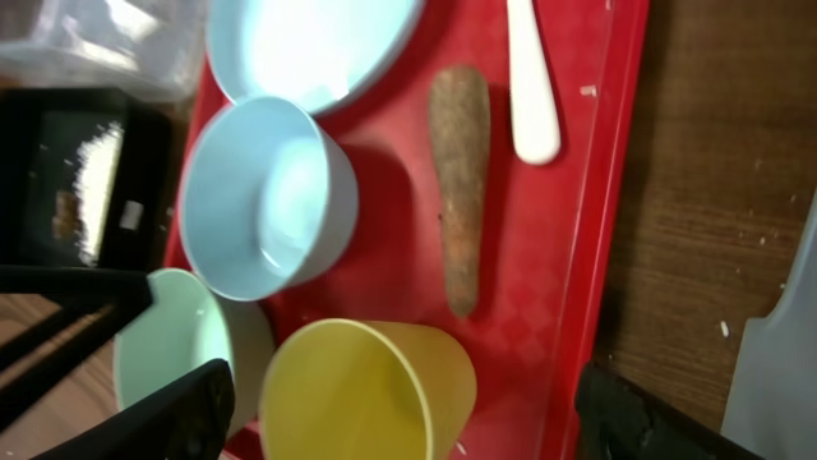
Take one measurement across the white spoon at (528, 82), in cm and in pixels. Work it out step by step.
Actual size ≈ 2.0 cm
Edges: (509, 84), (550, 80)
Size in the image = sqrt((550 - 509)^2 + (84 - 80)^2) = 41 px
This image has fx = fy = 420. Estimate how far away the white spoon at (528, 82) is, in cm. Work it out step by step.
Depth = focal length * actual size / size in the image = 420 * 2.0 / 41 = 20.5 cm
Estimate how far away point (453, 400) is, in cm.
16.0
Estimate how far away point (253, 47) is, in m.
0.310
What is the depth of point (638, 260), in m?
0.185
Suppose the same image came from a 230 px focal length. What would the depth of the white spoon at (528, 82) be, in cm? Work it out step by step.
Depth = focal length * actual size / size in the image = 230 * 2.0 / 41 = 11.2 cm
